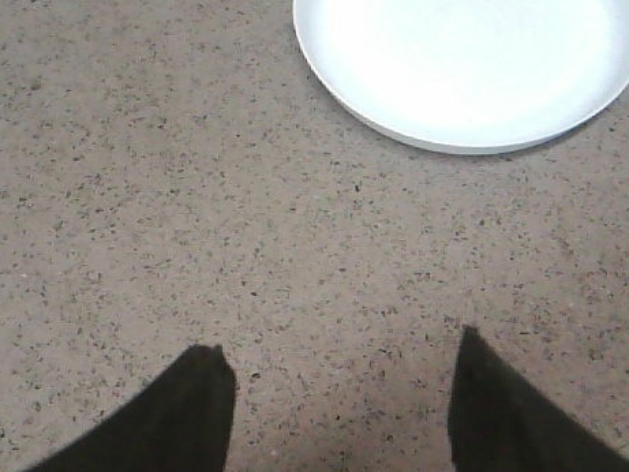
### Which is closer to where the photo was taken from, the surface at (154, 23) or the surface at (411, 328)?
surface at (411, 328)

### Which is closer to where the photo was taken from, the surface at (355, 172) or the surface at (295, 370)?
surface at (295, 370)

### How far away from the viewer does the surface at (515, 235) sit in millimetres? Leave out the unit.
309

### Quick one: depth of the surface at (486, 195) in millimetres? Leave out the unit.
320

